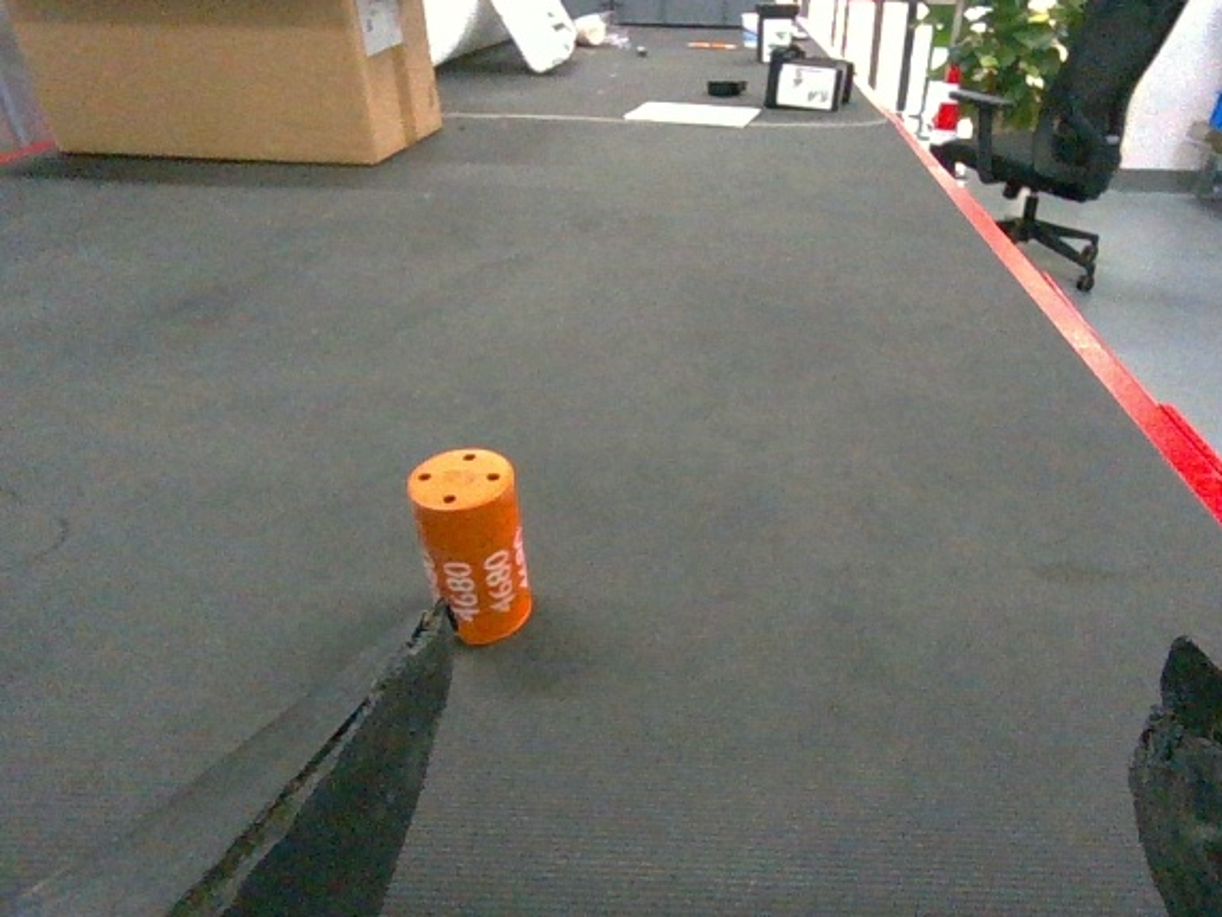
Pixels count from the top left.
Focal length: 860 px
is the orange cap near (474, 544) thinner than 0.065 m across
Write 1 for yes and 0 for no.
1

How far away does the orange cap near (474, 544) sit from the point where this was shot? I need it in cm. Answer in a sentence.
The estimated depth of the orange cap near (474, 544) from the camera is 36.3 cm.

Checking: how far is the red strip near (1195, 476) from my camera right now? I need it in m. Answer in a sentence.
The range from the camera to the red strip near (1195, 476) is 0.535 m.

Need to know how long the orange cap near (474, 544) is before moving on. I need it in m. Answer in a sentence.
The estimated length of the orange cap near (474, 544) is 0.091 m.

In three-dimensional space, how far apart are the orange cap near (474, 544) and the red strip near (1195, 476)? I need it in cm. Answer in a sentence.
The distance of the orange cap near (474, 544) from the red strip near (1195, 476) is about 44.2 cm.

